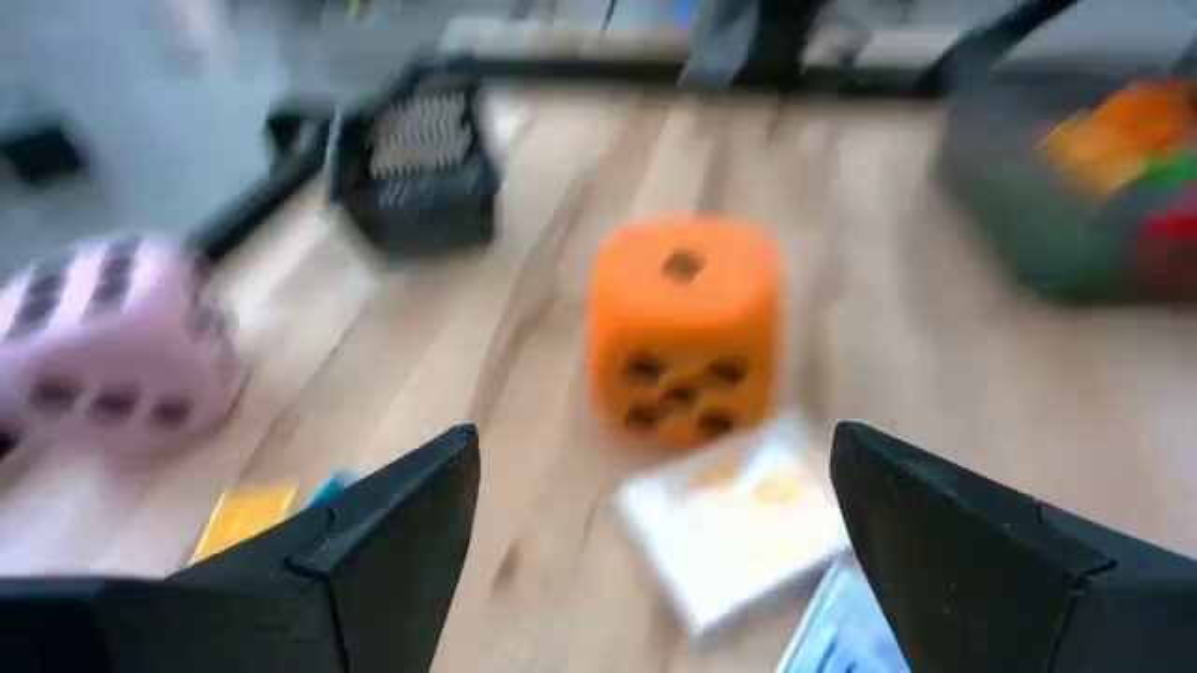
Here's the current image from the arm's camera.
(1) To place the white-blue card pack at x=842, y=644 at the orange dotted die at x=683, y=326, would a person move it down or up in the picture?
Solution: up
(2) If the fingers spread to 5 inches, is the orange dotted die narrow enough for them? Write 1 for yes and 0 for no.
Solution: 1
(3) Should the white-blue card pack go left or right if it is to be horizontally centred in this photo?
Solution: left
